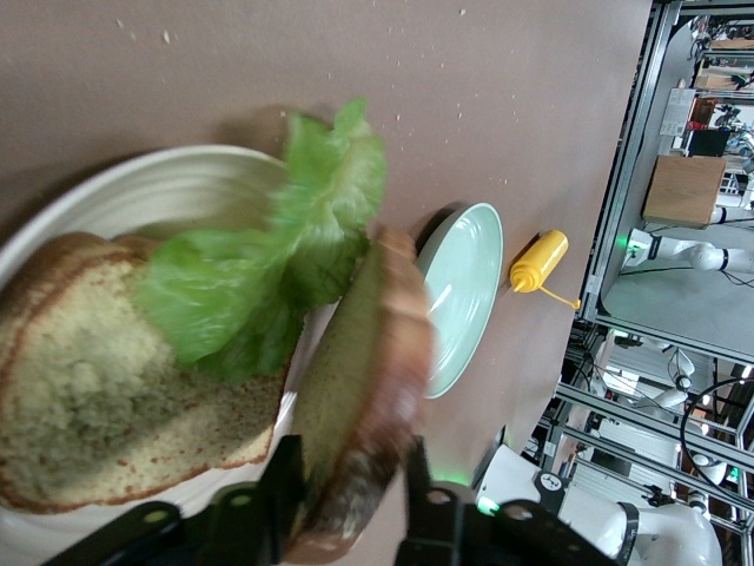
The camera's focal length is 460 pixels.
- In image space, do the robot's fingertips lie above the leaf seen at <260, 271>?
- No.
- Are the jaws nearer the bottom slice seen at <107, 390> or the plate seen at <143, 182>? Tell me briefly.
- Nearer: the bottom slice
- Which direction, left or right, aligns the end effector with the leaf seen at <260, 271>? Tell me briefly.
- Pretty sure it's left.
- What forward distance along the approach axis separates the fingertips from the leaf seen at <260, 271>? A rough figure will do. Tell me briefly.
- 2 inches ahead.
